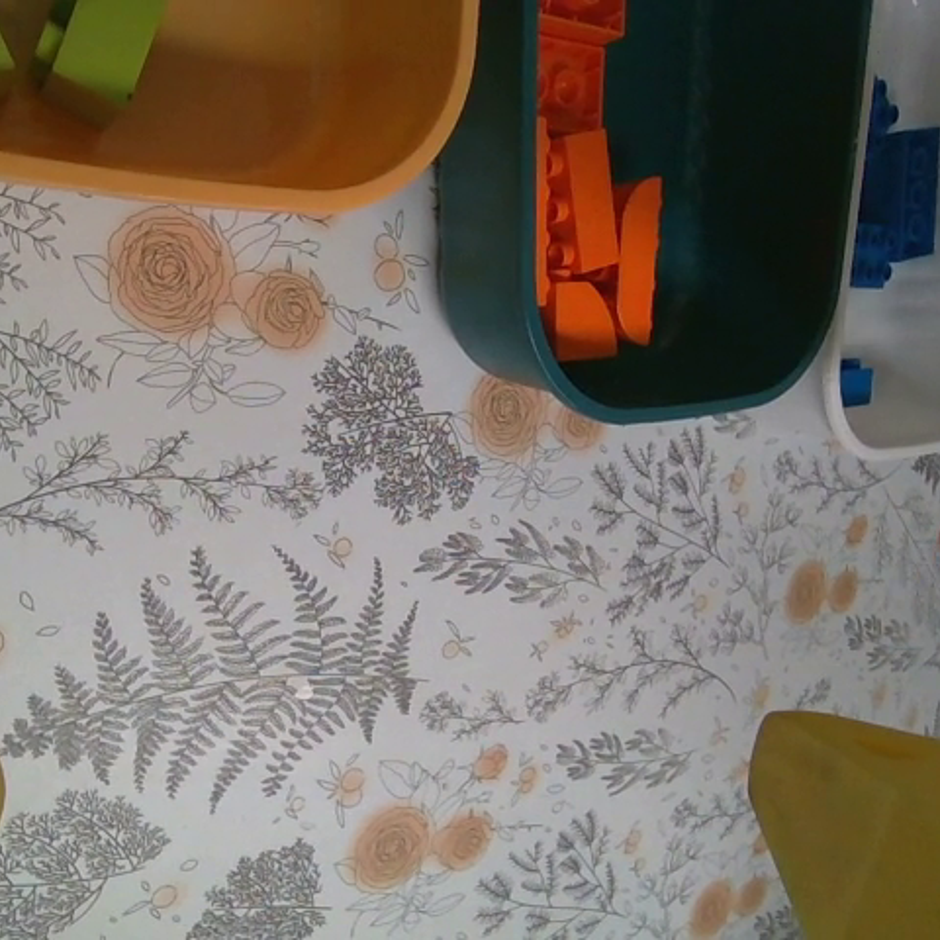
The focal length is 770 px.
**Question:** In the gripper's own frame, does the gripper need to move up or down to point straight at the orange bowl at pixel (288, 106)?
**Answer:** up

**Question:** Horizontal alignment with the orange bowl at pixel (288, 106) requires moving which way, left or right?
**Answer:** left

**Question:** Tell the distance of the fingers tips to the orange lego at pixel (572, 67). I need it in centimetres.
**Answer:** 26.9 centimetres

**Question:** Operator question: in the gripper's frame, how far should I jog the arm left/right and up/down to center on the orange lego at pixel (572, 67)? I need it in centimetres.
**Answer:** right 7.4 centimetres, up 8.4 centimetres

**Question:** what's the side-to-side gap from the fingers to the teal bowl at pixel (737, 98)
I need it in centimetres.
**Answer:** right 15.2 centimetres

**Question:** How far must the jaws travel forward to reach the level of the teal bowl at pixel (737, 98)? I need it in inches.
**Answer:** 11.0 inches

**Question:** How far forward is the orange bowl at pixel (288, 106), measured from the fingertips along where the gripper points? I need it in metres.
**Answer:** 0.203 metres

